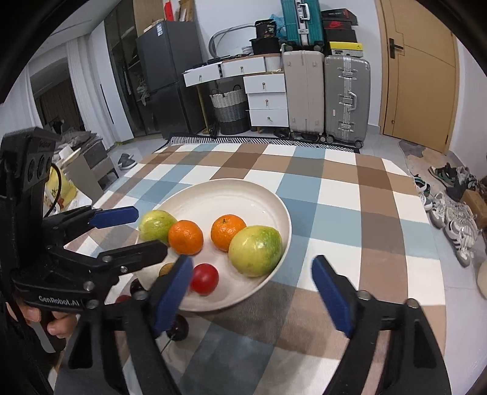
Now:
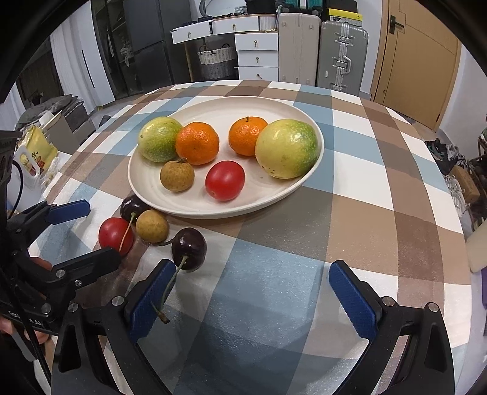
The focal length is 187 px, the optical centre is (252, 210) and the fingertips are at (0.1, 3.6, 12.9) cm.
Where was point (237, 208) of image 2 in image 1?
[210, 305]
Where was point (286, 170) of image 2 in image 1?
[252, 273]
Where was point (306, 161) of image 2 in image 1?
[269, 266]
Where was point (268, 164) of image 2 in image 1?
[237, 268]
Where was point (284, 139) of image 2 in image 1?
[248, 249]
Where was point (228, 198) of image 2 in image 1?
[205, 292]
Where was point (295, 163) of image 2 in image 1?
[258, 268]
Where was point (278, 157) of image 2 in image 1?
[244, 264]
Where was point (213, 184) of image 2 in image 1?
[194, 282]
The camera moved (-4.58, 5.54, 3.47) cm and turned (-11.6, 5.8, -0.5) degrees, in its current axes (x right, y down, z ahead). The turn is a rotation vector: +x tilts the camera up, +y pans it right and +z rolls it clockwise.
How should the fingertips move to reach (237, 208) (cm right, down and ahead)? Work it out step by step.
In image 1: (210, 305)
Lens distortion: too large to triangulate
Depth ≈ 11.9 cm
Right of the camera = (x − centre x) × depth / focal length = (237 − 252) × 11.9 / 187 = -1.0 cm
Down from the camera = (y − centre y) × depth / focal length = (208 − 210) × 11.9 / 187 = -0.1 cm
From the fingertips = (right, down, depth) − fingertips = (-1.0, -0.1, 11.9) − (0.1, 3.6, 12.9) = (-1.1, -3.7, -1.0) cm
Would the fingertips close on that exact spot? no
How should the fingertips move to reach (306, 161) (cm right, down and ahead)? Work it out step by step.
In image 1: (269, 266)
Lens distortion: too large to triangulate
Depth ≈ 13.6 cm
Right of the camera ≈ 4.2 cm
Down from the camera ≈ -3.7 cm
From the fingertips = (right, down, depth) − fingertips = (4.2, -3.7, 13.6) − (0.1, 3.6, 12.9) = (4.1, -7.3, 0.7) cm
Would the fingertips close on that exact spot? no
